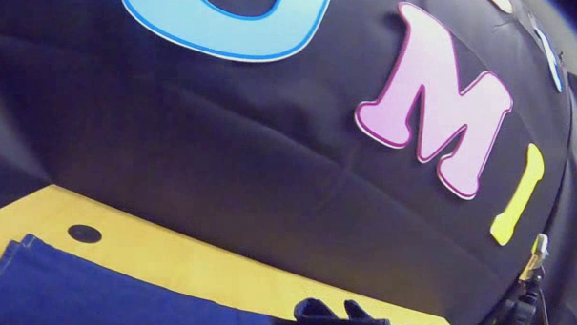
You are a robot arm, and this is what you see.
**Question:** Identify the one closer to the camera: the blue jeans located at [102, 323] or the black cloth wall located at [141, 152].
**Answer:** blue jeans

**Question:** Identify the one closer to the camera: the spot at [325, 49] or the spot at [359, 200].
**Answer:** spot at [325, 49]

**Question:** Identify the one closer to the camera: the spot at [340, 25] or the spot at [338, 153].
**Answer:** spot at [340, 25]

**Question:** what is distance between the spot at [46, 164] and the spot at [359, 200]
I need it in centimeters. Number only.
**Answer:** 58.2

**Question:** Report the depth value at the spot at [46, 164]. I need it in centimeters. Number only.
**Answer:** 43.9

